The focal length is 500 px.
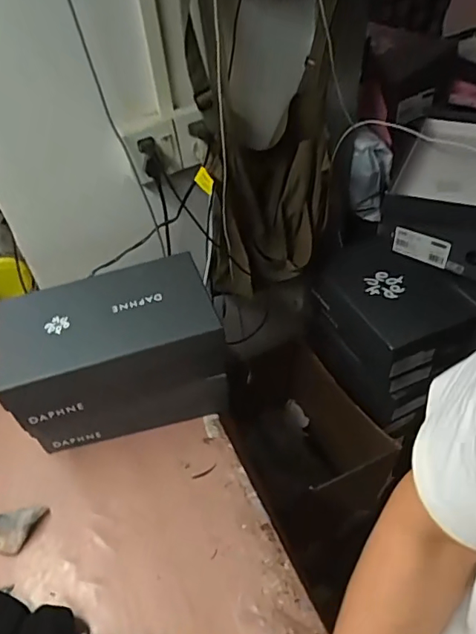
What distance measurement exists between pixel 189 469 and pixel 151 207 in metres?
0.439

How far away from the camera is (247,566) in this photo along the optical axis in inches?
23.89

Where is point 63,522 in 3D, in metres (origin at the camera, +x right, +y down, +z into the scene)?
(-0.246, 0.292, 0.671)

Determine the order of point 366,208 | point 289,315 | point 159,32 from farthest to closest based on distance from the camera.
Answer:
1. point 289,315
2. point 366,208
3. point 159,32

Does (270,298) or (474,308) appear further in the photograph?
(270,298)

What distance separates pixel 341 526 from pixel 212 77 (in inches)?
40.81

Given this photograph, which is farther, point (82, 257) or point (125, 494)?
point (82, 257)

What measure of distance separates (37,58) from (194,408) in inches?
20.47

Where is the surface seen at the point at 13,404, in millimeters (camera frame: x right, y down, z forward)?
(-290, 117, 631)

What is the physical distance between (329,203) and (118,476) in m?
0.656

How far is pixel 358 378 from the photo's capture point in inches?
47.82

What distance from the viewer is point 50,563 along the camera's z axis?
62.6 cm

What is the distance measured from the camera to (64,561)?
0.629 metres

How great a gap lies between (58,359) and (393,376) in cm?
62.4

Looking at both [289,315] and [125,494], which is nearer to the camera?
[125,494]

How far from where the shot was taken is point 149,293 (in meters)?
0.703

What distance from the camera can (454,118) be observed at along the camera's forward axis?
1014 millimetres

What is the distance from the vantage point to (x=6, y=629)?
561mm

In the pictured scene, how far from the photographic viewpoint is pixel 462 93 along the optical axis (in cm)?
115.4

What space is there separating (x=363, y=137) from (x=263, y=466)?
32.02 inches

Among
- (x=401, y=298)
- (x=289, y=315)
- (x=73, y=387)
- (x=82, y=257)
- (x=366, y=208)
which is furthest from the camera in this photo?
(x=289, y=315)

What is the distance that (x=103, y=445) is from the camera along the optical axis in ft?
2.459

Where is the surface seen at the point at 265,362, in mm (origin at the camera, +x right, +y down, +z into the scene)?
(76, 136, 1382)
